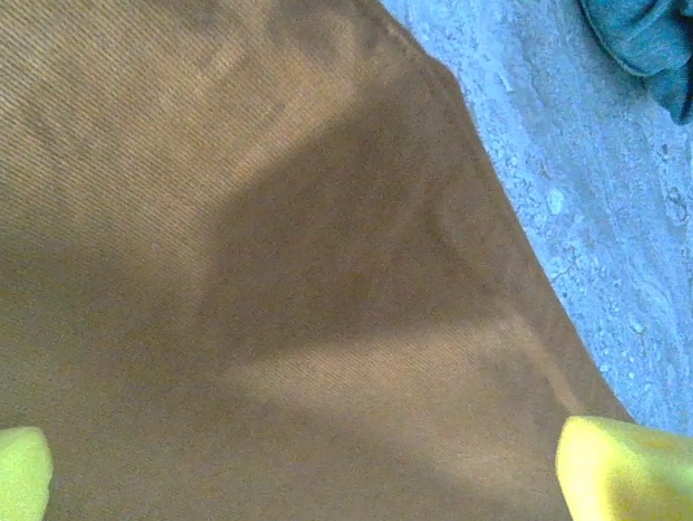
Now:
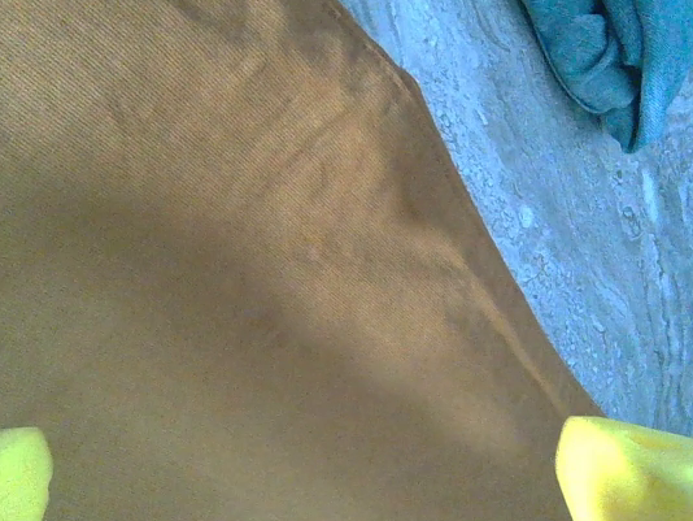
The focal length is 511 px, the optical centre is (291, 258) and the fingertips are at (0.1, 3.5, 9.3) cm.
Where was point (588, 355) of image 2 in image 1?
[624, 359]
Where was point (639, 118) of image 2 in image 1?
out of view
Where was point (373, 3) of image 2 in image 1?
out of view
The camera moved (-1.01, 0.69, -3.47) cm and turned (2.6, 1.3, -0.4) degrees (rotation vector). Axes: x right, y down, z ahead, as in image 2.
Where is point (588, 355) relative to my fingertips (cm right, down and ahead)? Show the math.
In image 1: (624, 359)
Lens distortion: small
Corrected for the turn = (624, 359) rotated by (-2.6, -1.3, 0.4) degrees = (610, 384)
Shift in y = 384 − 355 = 29 px
Pixels from centre = 384 − 258 = 126 px
Depth = (focal length × move down − pixels from centre × move ahead) / shift = (511 × 0.69 − 126 × (-3.47)) / 29 = (352.59 − (-437.22)) / 29 = 789.81 / 29 = 27.2 cm
Right of the camera ≈ 16.0 cm
Down from the camera ≈ 5.2 cm
From the fingertips = (right, down, depth) − fingertips = (16.0, 5.2, 27.2) − (0.1, 3.5, 9.3) = (15.9, 1.7, 17.9) cm
If I closed now, would that point be between the fingertips? no
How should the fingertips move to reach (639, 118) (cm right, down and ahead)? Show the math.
In image 1: out of view, so can't triangulate
Depth ≈ 24.2 cm
Right of the camera ≈ 16.7 cm
Down from the camera ≈ -6.7 cm
From the fingertips = (right, down, depth) − fingertips = (16.7, -6.7, 24.2) − (0.1, 3.5, 9.3) = (16.6, -10.2, 14.9) cm
If I closed now, would that point be between the fingertips? no
